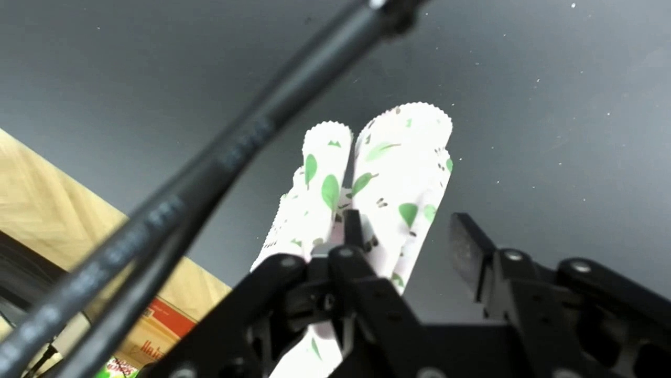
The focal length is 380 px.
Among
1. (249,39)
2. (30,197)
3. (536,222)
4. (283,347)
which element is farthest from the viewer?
(30,197)

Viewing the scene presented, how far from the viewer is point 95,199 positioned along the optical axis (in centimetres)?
157.7

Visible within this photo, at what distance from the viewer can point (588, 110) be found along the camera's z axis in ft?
1.126

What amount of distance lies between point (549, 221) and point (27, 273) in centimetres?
212.8

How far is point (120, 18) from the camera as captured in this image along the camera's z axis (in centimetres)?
36.9

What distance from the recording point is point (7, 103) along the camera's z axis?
44.0 cm

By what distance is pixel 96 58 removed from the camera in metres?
0.393

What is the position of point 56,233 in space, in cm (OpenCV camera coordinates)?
(-125.6, 19.0, 172.3)

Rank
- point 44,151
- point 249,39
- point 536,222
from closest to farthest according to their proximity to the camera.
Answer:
1. point 249,39
2. point 536,222
3. point 44,151

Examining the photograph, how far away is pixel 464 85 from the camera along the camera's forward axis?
0.349 meters

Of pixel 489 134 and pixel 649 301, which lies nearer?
pixel 649 301

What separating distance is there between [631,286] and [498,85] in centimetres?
27.2

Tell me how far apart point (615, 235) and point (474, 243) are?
360 mm

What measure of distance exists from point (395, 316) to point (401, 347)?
0.013m

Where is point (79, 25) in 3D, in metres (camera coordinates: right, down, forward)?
(-0.253, -0.162, 0.378)

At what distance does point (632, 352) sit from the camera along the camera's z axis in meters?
0.102

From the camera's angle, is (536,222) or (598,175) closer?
(598,175)

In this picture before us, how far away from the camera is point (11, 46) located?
1.318 ft

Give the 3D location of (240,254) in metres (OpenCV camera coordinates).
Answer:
(-0.129, 0.085, 0.512)

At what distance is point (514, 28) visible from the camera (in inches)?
12.55

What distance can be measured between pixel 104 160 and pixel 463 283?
463 millimetres

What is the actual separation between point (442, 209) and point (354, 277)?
1.096 feet
